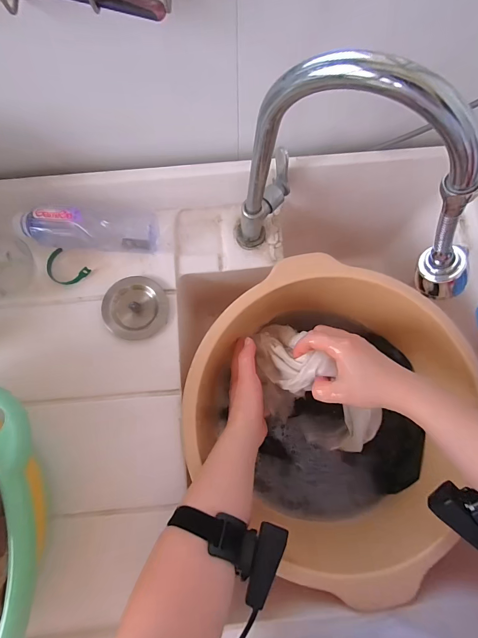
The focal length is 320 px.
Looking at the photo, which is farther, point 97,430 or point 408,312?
point 408,312

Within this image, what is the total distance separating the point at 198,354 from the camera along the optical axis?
1.362 feet

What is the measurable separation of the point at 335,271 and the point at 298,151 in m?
0.17

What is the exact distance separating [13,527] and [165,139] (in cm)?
51.0

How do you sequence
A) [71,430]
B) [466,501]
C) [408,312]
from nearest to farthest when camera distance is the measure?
[466,501] → [71,430] → [408,312]

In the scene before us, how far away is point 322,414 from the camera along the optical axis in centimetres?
49.6

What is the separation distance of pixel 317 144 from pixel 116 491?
0.51 m

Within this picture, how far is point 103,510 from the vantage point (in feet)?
1.29

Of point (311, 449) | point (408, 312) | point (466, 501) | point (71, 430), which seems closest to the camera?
point (466, 501)

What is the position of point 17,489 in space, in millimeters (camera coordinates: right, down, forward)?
(-180, 138, 264)

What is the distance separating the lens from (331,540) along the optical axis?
1.587ft

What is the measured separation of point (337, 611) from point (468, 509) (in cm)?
19.4

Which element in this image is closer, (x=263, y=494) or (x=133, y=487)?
(x=133, y=487)

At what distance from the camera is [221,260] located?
0.47m

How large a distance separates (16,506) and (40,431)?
13.1cm

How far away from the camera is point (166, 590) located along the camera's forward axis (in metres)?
0.28

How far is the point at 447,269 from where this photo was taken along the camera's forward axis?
313 millimetres

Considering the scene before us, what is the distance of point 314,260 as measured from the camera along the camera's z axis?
0.44 meters

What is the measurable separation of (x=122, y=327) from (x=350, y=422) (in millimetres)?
359

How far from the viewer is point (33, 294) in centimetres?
44.3

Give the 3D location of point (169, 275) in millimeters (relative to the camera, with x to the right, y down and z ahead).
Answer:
(-97, -60, 453)

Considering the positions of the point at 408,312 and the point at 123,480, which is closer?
the point at 123,480

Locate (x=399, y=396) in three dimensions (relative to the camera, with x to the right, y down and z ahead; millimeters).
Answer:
(167, 80, 336)
